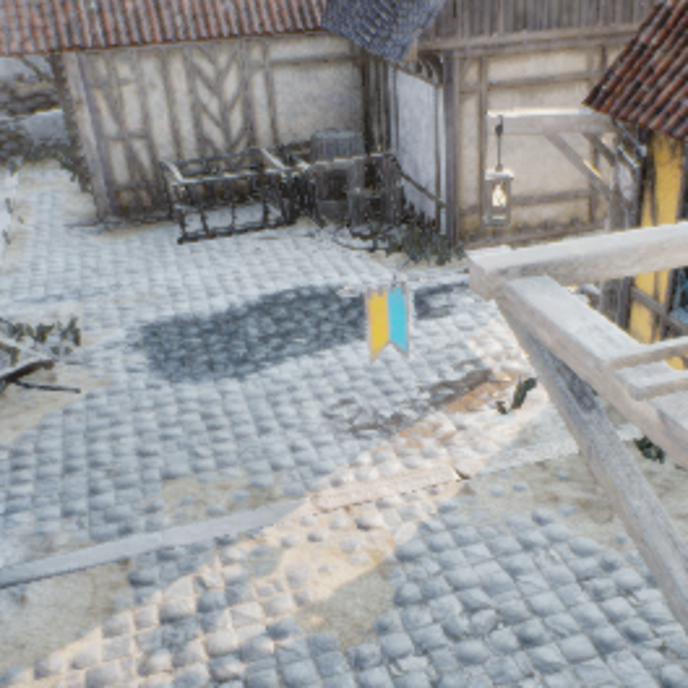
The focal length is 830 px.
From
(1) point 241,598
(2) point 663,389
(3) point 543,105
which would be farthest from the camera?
(3) point 543,105

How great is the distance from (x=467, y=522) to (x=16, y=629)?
383 centimetres

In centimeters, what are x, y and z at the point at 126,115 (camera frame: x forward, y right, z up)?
(1538, -375, 393)

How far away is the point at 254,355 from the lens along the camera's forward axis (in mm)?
10658

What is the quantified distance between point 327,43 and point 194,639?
1218 cm

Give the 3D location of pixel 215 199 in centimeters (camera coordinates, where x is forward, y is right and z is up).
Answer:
(1587, -231, 260)

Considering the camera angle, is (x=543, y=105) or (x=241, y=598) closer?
(x=241, y=598)

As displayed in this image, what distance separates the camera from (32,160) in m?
20.7

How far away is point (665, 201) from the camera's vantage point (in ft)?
27.3

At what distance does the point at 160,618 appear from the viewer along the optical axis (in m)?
6.59

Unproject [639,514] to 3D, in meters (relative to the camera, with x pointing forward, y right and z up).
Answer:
(3.96, 1.46, -0.85)

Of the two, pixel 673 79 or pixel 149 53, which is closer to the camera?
pixel 673 79

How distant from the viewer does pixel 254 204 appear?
16.0 metres

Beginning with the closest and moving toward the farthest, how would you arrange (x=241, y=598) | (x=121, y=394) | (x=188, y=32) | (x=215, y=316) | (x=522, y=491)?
(x=241, y=598) → (x=522, y=491) → (x=121, y=394) → (x=215, y=316) → (x=188, y=32)

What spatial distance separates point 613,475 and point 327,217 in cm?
1131

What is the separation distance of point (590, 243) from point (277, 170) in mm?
10028

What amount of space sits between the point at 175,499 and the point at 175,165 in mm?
8851

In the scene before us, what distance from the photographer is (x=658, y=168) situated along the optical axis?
27.4ft

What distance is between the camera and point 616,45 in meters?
12.8

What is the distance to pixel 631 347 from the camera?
3872 millimetres

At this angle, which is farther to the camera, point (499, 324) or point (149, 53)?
point (149, 53)

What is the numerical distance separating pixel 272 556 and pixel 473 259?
347cm

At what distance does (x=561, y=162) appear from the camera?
13.4m
